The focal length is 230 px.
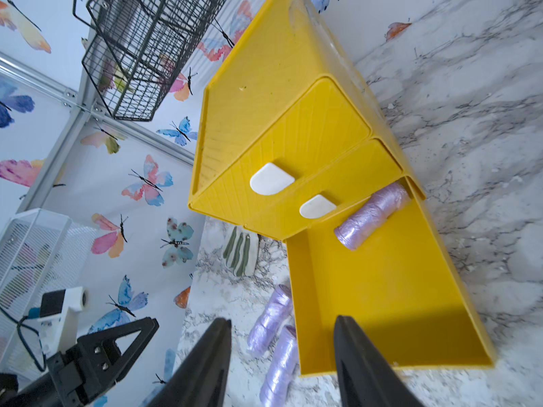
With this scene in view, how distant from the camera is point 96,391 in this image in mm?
261

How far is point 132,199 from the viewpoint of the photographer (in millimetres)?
686

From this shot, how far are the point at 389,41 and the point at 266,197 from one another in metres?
0.390

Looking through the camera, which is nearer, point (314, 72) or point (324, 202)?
point (314, 72)

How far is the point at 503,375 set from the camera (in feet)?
0.640

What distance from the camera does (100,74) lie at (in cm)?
52.4

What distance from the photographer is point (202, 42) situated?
1.528 feet

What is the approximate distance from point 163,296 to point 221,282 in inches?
9.84

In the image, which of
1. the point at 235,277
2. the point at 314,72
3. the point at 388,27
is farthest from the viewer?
the point at 235,277

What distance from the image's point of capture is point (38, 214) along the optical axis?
412 millimetres

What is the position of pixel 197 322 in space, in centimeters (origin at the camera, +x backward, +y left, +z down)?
(-58.2, 18.8, 28.0)

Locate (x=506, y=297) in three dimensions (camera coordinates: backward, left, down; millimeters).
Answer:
(-208, -219, 82)

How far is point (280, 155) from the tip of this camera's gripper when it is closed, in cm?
13.7

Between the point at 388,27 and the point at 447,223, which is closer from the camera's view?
the point at 447,223

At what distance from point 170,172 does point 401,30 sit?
0.710 m

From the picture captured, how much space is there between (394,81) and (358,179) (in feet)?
0.821

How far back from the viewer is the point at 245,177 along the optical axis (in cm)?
21.9

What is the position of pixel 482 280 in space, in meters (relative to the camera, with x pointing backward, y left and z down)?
(-0.223, -0.211, 0.072)

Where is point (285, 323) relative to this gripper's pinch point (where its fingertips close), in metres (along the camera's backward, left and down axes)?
(-0.279, -0.021, 0.134)

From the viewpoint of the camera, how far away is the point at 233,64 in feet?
1.000

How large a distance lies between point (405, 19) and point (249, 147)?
40.5 cm

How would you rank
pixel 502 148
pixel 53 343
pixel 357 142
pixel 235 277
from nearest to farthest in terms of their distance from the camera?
pixel 357 142
pixel 502 148
pixel 53 343
pixel 235 277

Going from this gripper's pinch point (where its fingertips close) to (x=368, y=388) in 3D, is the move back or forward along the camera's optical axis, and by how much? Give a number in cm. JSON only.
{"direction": "back", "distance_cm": 3.9}

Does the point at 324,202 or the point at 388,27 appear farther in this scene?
the point at 388,27

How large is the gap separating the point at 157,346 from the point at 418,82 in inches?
32.84

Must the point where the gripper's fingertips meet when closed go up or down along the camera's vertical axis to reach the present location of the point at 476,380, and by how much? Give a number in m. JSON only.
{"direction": "down", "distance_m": 0.101}

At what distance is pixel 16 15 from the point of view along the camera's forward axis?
454 millimetres
